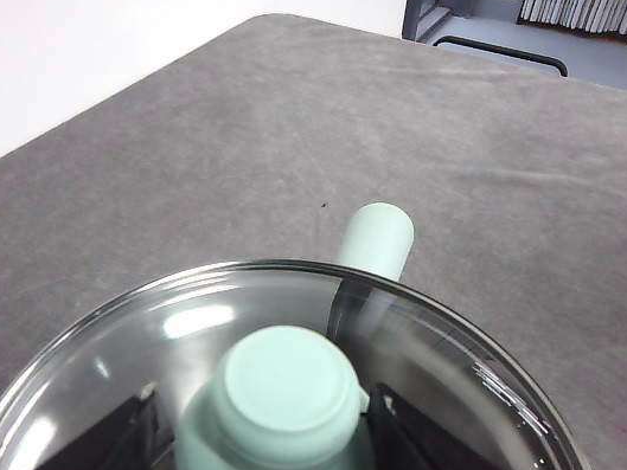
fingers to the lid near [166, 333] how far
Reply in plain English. Around 6.9cm to the lid near [166, 333].
